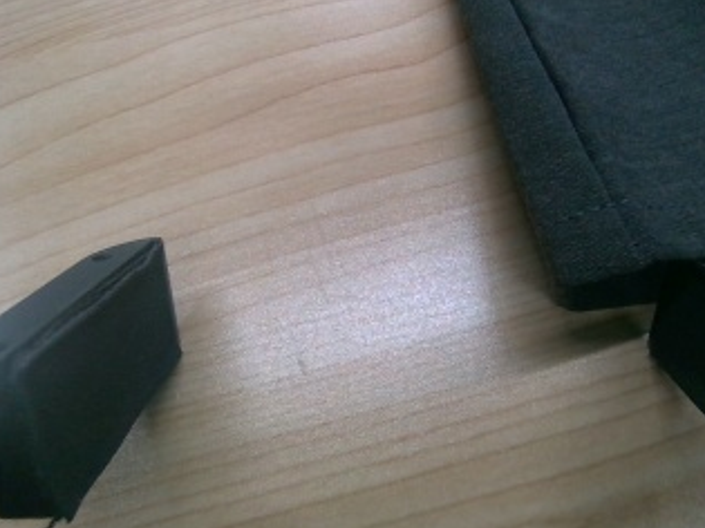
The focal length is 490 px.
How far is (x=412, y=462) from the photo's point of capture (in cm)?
10.0

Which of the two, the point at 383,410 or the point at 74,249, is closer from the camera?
the point at 383,410

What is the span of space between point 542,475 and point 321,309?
0.060 meters

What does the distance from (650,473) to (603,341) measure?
0.029 meters

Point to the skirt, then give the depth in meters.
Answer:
(681, 119), 0.105 meters

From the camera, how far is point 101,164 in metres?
0.133

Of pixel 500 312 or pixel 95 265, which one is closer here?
pixel 95 265

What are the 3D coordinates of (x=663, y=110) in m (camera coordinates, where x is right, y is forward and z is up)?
(0.069, 0.102, 0.034)

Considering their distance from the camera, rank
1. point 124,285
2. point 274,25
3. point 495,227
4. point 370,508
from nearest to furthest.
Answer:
point 124,285 → point 370,508 → point 495,227 → point 274,25

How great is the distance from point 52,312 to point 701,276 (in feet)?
0.315

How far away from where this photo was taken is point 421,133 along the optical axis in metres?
0.130

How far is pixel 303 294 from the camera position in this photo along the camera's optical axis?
117 mm

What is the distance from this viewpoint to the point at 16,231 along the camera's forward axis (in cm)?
12.9

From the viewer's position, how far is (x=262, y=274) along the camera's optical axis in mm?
118

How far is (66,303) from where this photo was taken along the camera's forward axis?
0.070 m

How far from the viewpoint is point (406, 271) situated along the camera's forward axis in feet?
0.385

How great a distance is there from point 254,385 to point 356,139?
0.068 m

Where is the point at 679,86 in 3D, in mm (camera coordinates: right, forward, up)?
(72, 102, 39)
